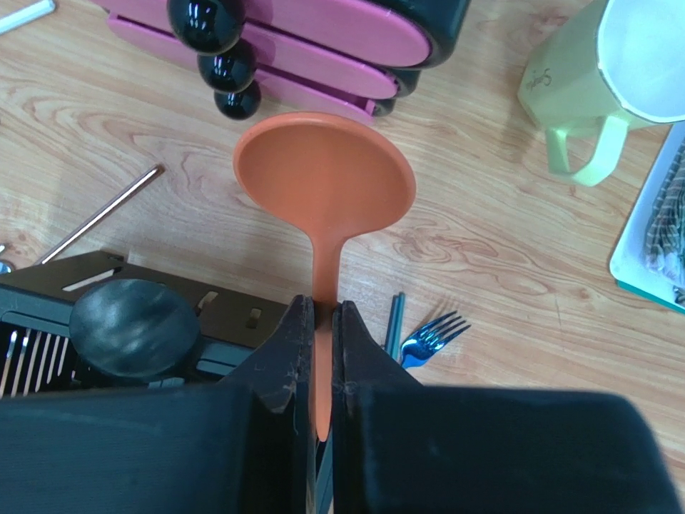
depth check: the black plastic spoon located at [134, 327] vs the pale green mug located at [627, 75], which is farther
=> It would be the pale green mug.
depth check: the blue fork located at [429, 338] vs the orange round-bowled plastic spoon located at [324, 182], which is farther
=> It would be the blue fork.
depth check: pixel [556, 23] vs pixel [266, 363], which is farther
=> It would be pixel [556, 23].
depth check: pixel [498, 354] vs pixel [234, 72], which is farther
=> It would be pixel [498, 354].
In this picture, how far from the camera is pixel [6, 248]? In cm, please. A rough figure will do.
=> 33 centimeters, roughly.
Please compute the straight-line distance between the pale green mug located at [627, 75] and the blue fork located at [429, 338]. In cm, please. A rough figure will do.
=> It's about 22 centimeters.
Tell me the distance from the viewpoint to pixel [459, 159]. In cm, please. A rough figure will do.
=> Its depth is about 35 centimeters.
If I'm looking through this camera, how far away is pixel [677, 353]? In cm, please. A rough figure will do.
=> About 39 centimeters from the camera.
